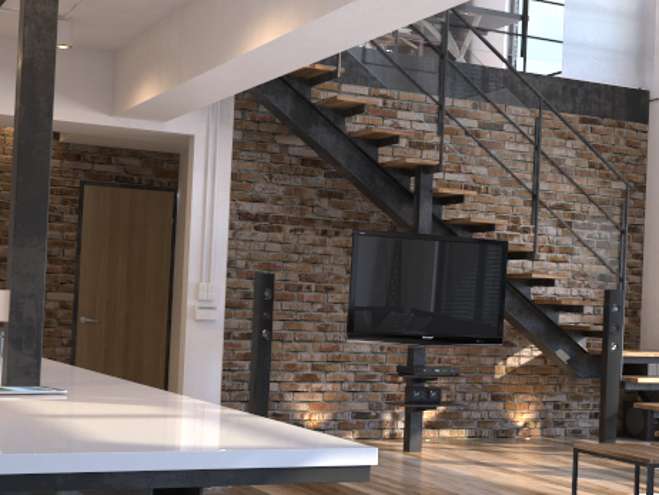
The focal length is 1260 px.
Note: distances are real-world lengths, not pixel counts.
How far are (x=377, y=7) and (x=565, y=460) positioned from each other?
14.4ft

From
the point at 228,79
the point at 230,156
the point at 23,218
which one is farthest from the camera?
the point at 230,156

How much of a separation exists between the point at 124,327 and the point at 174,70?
12.0ft

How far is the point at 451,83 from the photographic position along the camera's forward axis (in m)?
8.79

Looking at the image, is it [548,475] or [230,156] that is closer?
[548,475]

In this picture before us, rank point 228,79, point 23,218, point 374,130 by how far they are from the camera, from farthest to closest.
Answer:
point 374,130, point 228,79, point 23,218

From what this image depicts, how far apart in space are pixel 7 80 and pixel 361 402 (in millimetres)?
3374

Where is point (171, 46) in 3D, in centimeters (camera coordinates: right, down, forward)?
(-91, -117, 757)

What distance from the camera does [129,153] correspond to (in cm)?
1068

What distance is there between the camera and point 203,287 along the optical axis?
356 inches

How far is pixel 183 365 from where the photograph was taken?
355 inches

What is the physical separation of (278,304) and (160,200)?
1977mm

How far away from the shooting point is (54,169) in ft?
34.3

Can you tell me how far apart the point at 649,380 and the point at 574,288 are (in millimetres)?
1349

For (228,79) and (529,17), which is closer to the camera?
(228,79)

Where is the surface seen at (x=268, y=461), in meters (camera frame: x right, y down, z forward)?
(-0.12, 0.42, 2.50)

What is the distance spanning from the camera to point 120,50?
28.6 ft

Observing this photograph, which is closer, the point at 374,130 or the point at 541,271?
the point at 374,130

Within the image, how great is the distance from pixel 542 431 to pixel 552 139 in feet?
8.24

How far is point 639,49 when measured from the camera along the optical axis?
1053 cm

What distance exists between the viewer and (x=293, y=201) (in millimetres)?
9350

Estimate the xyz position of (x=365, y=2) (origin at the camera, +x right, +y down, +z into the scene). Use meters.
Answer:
(0.15, -0.99, 5.13)

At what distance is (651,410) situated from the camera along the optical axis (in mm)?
9519
